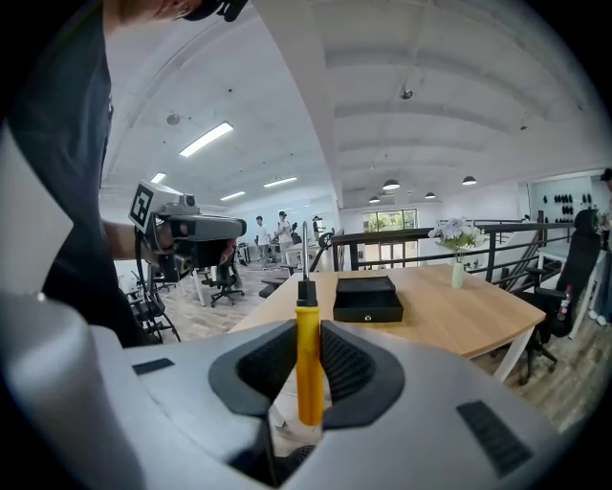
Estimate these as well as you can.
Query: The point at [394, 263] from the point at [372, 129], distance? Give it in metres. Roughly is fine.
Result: 3.83 m
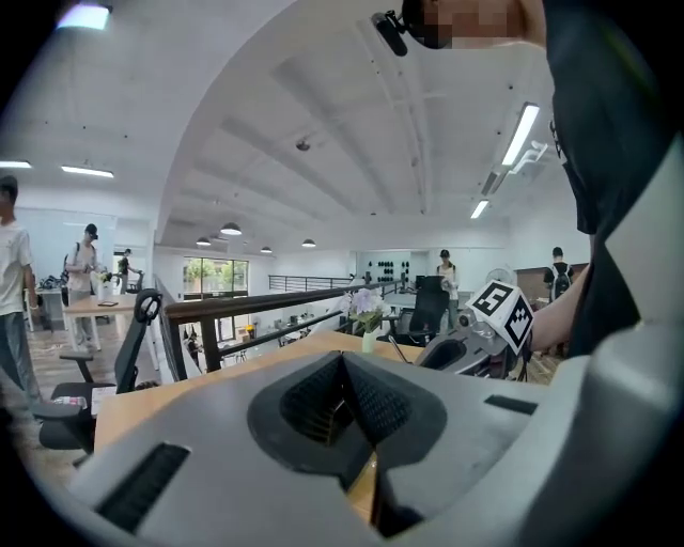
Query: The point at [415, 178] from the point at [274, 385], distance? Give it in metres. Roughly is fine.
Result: 4.29 m
